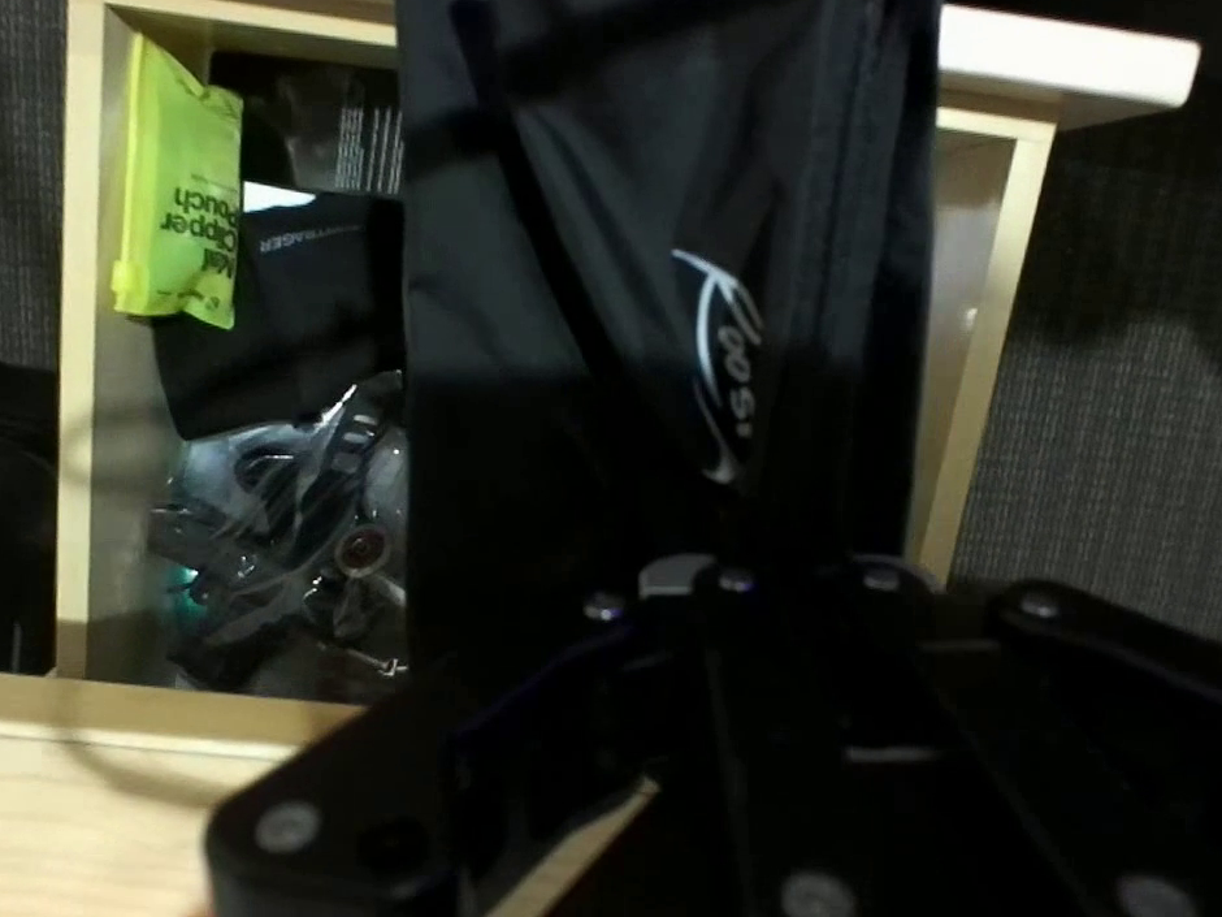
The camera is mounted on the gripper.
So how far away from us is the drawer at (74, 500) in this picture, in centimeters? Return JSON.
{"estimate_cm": 34.9}
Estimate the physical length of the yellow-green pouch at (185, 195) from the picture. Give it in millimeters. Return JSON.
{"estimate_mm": 93}
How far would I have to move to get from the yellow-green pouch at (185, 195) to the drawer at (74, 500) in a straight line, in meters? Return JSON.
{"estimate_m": 0.120}
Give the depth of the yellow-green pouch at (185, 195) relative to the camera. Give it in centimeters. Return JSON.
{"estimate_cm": 35.7}
